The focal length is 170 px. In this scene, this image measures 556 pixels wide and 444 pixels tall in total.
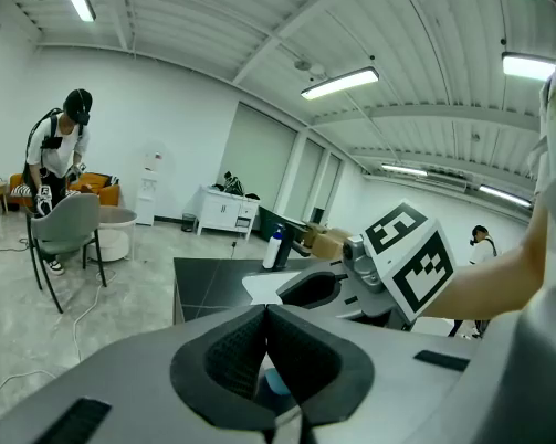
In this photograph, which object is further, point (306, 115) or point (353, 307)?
point (306, 115)

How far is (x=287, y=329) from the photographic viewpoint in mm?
82

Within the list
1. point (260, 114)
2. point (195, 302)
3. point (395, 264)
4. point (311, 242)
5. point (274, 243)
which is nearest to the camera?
point (395, 264)

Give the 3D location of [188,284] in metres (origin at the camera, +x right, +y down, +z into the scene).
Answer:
(-0.230, 0.163, 0.381)

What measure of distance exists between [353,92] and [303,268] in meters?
2.980

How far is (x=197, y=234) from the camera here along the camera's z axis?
8.818 ft

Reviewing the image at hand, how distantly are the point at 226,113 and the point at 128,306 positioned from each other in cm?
333.0

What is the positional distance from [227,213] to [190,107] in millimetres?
2058

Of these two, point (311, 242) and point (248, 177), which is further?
point (311, 242)

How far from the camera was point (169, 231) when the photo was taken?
242.9 cm

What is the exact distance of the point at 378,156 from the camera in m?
3.941

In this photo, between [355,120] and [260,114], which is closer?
[355,120]

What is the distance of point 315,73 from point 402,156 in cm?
298.1

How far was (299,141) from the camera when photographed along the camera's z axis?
3.849m

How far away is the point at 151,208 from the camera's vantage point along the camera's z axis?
2.293 meters

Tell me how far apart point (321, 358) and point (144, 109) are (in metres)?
3.534

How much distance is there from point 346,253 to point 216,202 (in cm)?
274.5

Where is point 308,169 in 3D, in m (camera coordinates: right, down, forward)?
(0.848, -1.424, 4.418)

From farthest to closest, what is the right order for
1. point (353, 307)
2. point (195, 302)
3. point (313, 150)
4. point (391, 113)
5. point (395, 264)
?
point (313, 150) → point (391, 113) → point (195, 302) → point (353, 307) → point (395, 264)

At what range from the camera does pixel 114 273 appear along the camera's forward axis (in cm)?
109.4

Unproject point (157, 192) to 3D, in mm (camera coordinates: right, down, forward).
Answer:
(-2117, -533, 2510)

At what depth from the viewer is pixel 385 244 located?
13.8 cm

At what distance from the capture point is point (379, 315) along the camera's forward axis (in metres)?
0.118
